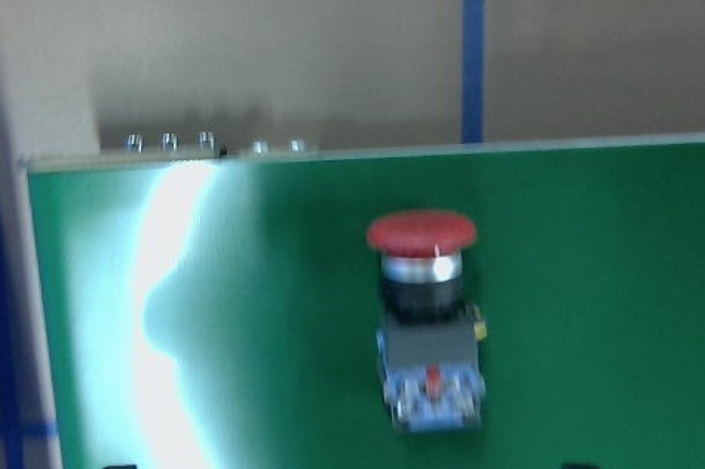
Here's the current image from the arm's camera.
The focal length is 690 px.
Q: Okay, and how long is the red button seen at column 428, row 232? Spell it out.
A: four centimetres
